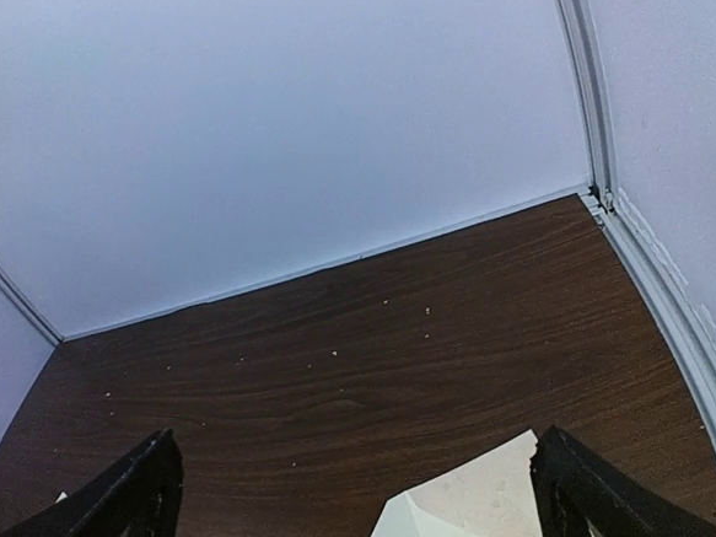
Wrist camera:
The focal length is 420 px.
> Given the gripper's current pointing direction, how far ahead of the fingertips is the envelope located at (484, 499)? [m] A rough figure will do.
Roughly 0.10 meters ahead of the tips.
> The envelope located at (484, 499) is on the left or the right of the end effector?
I'd say right.
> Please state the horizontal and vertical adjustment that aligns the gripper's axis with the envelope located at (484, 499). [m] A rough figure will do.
Move the gripper 0.10 meters to the right and 0.19 meters down.
